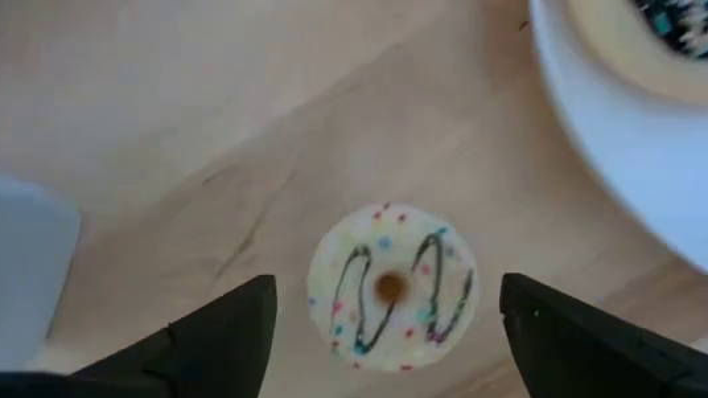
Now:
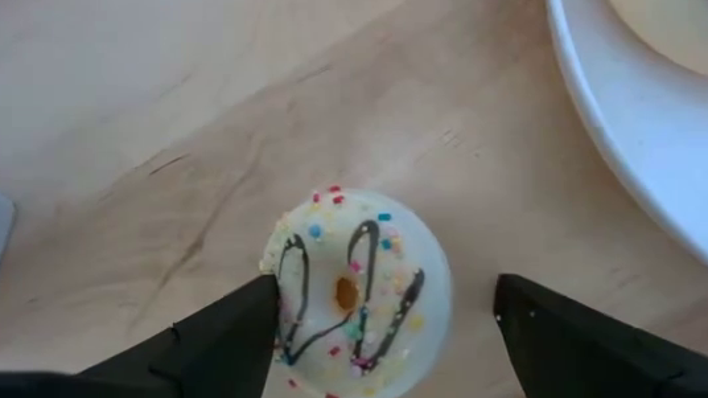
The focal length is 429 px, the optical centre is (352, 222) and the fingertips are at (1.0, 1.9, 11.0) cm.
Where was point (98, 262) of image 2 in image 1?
[160, 258]
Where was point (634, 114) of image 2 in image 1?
[605, 128]
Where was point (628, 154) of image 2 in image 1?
[604, 164]
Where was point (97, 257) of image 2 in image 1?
[158, 254]
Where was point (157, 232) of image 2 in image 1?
[211, 232]
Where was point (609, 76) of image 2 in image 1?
[588, 100]
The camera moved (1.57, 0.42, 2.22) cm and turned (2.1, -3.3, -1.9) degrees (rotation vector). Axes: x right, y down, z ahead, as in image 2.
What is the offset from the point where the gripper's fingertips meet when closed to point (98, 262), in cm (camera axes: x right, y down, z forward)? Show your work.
Same point in image 1: (160, 258)
Lens distortion: small
With the camera's turn undone = (160, 258) rotated by (-2.1, 3.3, 1.9) degrees = (187, 267)
Disparity in x = 187 − 98 = 89 px
Pixels from centre = 187 − 352 = -165 px
Depth = (focal length × move right − pixels from centre × move ahead) ÷ disparity = (429 × 1.57 − (-165) × 2.22) ÷ 89 = (673.53 − (-366.3)) ÷ 89 = 1039.83 ÷ 89 = 11.7 cm
Right of the camera = (x − centre x) × depth ÷ focal length = (98 − 352) × 11.7 ÷ 429 = -6.9 cm
Down from the camera = (y − centre y) × depth ÷ focal length = (262 − 222) × 11.7 ÷ 429 = 1.1 cm
Offset = (right, down, depth) − fingertips = (-6.9, 1.1, 11.7) − (1.0, 1.9, 11.0) = (-7.9, -0.8, 0.7) cm
Would the fingertips close on that exact spot? no
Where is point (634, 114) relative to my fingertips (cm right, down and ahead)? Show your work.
Same point in image 1: (605, 128)
Lens distortion: small
With the camera's turn undone = (605, 128) rotated by (-2.1, 3.3, 1.9) degrees = (640, 150)
Disparity in y = 150 − 114 = 36 px
Pixels from centre = 150 − 222 = -72 px
Depth = (focal length × move down − pixels from centre × move ahead) ÷ disparity = (429 × 0.42 − (-72) × 2.22) ÷ 36 = (180.18 − (-159.84)) ÷ 36 = 340.02 ÷ 36 = 9.4 cm
Right of the camera = (x − centre x) × depth ÷ focal length = (634 − 352) × 9.4 ÷ 429 = 6.2 cm
Down from the camera = (y − centre y) × depth ÷ focal length = (114 − 222) × 9.4 ÷ 429 = -2.4 cm
Offset = (right, down, depth) − fingertips = (6.2, -2.4, 9.4) − (1.0, 1.9, 11.0) = (5.2, -4.3, -1.6) cm
Would the fingertips close on that exact spot? no
